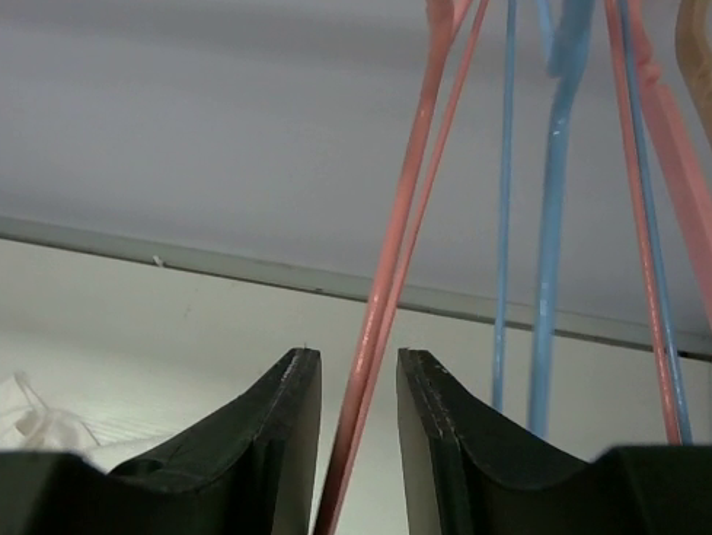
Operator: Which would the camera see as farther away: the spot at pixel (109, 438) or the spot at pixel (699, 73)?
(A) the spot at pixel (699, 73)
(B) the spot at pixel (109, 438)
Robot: B
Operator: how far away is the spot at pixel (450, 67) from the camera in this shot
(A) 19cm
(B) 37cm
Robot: B
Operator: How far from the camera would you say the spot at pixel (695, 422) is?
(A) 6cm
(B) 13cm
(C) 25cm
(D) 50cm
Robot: D
